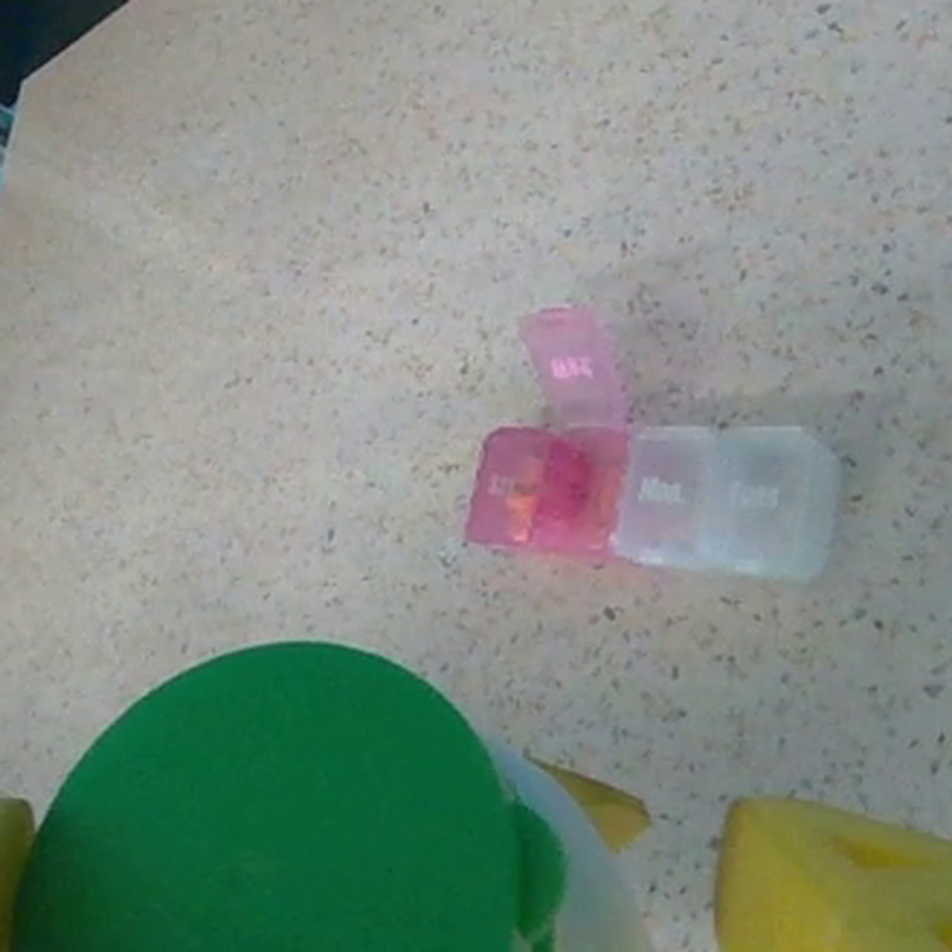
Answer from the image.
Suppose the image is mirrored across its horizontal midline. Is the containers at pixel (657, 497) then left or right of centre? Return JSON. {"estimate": "right"}
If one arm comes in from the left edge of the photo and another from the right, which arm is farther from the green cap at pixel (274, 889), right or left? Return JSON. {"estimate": "right"}
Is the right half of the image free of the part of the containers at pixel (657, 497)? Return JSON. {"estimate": "no"}
